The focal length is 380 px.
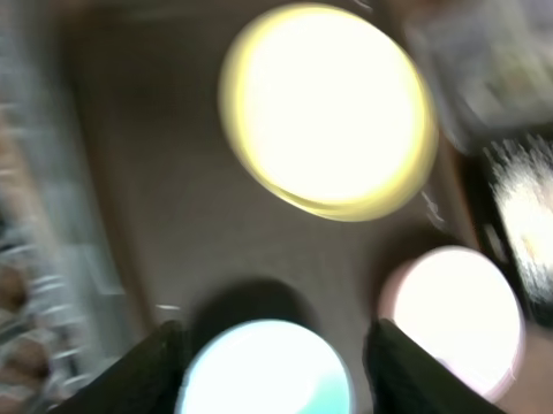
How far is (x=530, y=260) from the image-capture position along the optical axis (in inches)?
14.91

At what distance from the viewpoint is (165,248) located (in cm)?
29.1

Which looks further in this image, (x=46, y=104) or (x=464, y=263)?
(x=464, y=263)

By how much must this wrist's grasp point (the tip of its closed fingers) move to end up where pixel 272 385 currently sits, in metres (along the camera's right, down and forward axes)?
(-0.001, 0.112, 0.208)

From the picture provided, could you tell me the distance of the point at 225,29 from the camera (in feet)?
1.056

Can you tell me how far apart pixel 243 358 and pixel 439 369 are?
0.255 m

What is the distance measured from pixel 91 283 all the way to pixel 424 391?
0.260m

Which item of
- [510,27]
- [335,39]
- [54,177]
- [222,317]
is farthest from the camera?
[510,27]

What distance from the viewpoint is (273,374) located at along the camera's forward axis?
0.304 m

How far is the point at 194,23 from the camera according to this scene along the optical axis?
315 mm

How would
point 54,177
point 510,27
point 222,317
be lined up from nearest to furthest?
point 54,177, point 222,317, point 510,27

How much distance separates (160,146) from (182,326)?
0.142 metres

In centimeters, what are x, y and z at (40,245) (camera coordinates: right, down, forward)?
(-16.7, 2.7, 26.1)

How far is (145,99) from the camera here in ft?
0.978

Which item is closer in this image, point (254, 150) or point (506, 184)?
point (254, 150)

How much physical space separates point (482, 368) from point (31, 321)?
1.181 ft

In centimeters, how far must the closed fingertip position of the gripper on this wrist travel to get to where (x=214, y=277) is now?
21.1

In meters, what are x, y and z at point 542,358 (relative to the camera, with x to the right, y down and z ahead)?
(0.268, 0.153, 0.377)

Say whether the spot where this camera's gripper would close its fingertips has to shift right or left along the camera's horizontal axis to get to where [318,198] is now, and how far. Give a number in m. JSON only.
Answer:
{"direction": "right", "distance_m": 0.038}

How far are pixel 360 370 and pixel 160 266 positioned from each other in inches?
7.56

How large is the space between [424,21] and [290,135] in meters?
0.188

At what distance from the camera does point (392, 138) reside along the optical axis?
349mm

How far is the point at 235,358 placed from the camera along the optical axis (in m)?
0.296

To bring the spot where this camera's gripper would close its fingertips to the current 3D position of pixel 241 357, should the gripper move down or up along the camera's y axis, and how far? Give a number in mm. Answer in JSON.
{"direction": "down", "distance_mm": 86}

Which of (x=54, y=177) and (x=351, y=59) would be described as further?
(x=351, y=59)

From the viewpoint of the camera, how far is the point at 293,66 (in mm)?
334

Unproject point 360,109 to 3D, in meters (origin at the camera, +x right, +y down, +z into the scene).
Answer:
(0.077, -0.090, 0.347)
